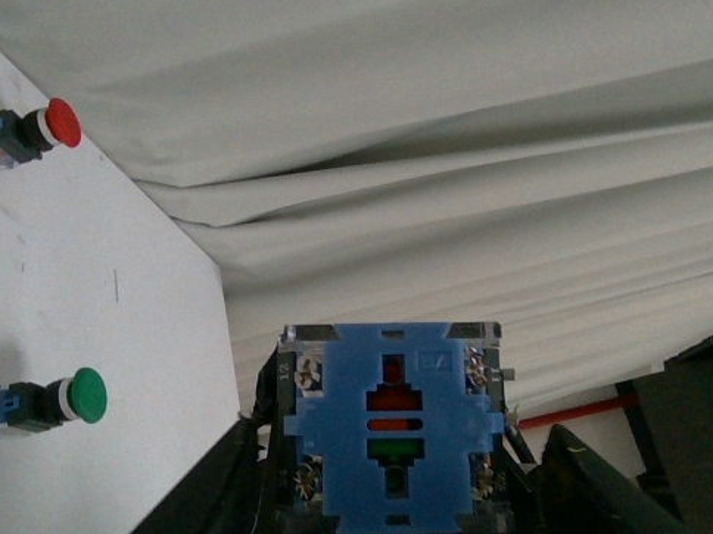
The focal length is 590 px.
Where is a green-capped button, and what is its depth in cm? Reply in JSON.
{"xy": [86, 390], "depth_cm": 39.0}
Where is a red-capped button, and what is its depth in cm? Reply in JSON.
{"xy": [64, 125], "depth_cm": 44.4}
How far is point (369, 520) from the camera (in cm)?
8.6
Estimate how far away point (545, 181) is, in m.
0.792
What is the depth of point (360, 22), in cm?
50.7
